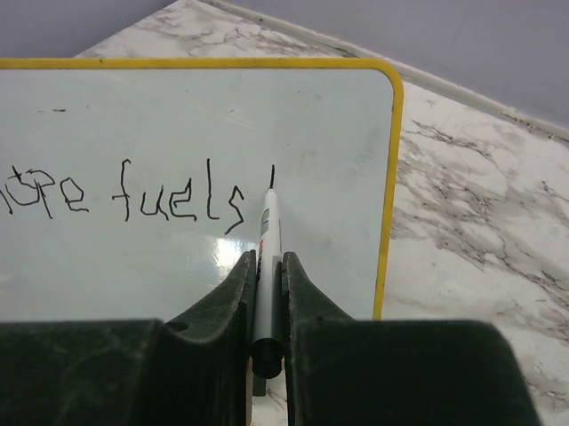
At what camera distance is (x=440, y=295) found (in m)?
0.314

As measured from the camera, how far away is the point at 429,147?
41.8 centimetres

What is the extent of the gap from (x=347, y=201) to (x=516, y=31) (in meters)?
0.373

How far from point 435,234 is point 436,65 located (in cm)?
28.8

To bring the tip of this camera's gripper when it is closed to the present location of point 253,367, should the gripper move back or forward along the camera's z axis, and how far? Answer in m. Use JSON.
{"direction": "back", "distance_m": 0.055}

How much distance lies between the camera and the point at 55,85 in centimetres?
20.0

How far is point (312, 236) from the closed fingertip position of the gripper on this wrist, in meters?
0.083

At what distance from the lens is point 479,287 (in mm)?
319

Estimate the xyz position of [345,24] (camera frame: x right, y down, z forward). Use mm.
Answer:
(90, -297, 536)

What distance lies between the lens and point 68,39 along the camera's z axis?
537 millimetres

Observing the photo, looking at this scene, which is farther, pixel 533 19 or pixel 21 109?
pixel 533 19

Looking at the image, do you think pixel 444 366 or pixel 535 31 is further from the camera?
pixel 535 31

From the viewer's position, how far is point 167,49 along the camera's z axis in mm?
531

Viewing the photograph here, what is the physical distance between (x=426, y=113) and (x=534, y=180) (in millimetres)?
151

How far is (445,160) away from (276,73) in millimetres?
284

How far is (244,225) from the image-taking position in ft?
0.745

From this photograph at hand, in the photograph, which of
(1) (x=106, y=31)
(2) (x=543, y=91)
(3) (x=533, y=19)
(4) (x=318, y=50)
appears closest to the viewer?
(3) (x=533, y=19)

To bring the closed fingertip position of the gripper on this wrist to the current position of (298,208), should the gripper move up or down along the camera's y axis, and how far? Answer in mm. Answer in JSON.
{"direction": "up", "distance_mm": 24}

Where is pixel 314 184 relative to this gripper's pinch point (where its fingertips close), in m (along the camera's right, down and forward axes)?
(0.023, -0.039, 0.069)

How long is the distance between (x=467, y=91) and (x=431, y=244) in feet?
0.883

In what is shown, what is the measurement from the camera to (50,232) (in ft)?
0.752

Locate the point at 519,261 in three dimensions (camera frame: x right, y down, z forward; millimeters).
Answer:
(225, 44, 333)

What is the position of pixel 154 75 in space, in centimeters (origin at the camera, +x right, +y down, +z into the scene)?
(-7.6, -8.0, 19.8)

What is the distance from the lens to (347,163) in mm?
214

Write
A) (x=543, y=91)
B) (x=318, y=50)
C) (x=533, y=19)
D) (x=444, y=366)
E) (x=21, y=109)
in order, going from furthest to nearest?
(x=318, y=50) > (x=543, y=91) > (x=533, y=19) > (x=21, y=109) > (x=444, y=366)

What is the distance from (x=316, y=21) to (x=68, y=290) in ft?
1.736

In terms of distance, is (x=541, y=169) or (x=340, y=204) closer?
(x=340, y=204)
